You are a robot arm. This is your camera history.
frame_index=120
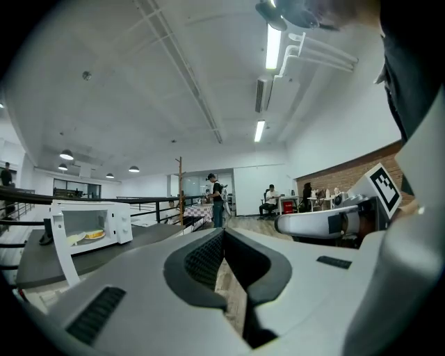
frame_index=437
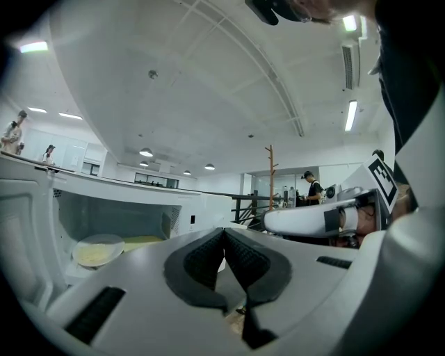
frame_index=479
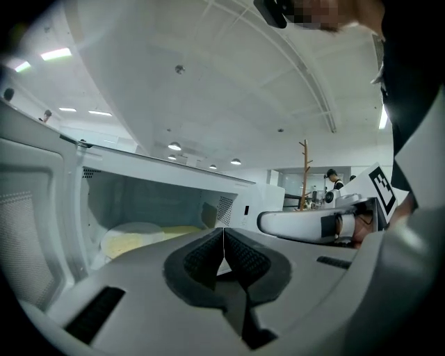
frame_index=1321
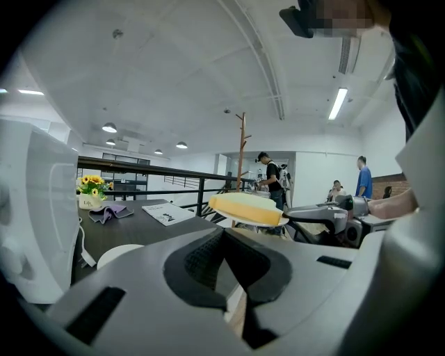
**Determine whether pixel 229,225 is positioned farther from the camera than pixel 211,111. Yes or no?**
no

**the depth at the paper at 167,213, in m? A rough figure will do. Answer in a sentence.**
That's 0.5 m.

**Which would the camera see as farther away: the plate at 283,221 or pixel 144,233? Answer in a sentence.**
My answer is pixel 144,233.

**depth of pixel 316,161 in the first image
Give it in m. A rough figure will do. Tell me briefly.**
Approximately 2.4 m.

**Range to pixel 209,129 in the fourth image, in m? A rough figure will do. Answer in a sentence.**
Its depth is about 4.7 m.

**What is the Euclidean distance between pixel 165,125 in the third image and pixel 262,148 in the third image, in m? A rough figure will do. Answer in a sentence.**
My estimate is 4.6 m.

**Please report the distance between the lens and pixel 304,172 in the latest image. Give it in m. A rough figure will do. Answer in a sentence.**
The camera is 3.0 m from pixel 304,172 in the latest image.

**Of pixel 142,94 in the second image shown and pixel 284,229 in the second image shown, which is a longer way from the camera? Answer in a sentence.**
That would be pixel 142,94 in the second image shown.

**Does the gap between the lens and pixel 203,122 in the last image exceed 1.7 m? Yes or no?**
yes

